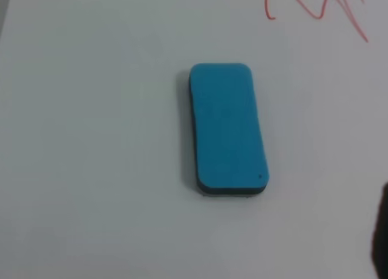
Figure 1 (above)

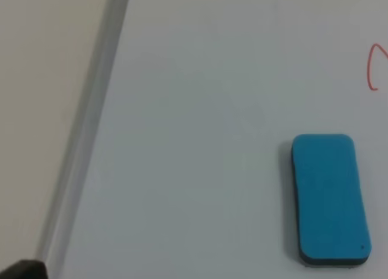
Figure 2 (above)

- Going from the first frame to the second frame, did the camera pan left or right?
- left
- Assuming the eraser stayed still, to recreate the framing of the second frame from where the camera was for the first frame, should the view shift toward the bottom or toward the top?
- toward the top
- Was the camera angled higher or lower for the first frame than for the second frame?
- lower
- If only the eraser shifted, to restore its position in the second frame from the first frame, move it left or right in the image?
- right
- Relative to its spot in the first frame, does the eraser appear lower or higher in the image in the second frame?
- lower
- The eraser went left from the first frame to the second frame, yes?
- no
